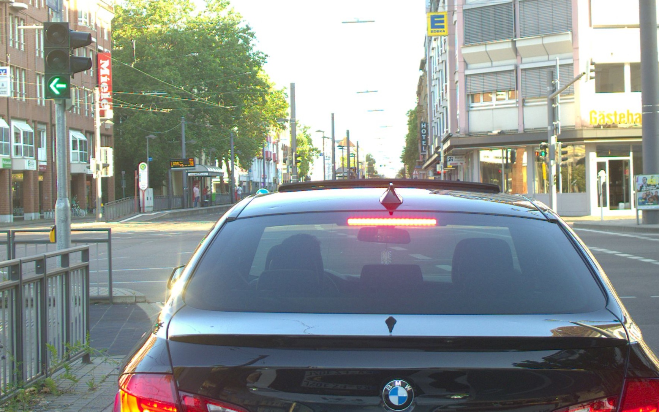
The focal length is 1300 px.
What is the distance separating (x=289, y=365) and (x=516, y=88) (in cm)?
5678

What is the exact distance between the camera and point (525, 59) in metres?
58.8

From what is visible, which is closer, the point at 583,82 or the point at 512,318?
the point at 512,318

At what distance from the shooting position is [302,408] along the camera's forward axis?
10.8 feet

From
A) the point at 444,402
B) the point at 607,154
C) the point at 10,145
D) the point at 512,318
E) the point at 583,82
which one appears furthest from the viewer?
the point at 10,145

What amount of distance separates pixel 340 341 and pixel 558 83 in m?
55.2

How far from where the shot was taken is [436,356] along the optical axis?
3.48 m

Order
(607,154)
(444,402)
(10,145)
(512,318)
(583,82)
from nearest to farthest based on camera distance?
(444,402) < (512,318) < (583,82) < (607,154) < (10,145)

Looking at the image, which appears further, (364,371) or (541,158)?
(541,158)

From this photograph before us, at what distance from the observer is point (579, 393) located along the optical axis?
10.8ft

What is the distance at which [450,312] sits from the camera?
4116 millimetres

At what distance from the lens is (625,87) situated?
62.9m

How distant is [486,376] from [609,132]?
53.4 metres

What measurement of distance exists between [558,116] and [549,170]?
2.72 meters

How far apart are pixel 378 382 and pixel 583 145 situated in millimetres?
55162

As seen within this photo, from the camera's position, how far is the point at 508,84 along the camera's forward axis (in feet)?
195

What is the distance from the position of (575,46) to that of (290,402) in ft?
180

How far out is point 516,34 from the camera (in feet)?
195

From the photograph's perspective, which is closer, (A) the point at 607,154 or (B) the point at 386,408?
(B) the point at 386,408

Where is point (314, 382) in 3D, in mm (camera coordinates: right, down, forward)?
(-37, 444, 3299)

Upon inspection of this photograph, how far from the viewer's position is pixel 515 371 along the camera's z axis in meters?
3.28

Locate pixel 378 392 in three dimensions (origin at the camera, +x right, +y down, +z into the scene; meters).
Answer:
(0.12, 0.46, 3.27)

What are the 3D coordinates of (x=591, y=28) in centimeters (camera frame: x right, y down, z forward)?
(1127, -756, 5590)
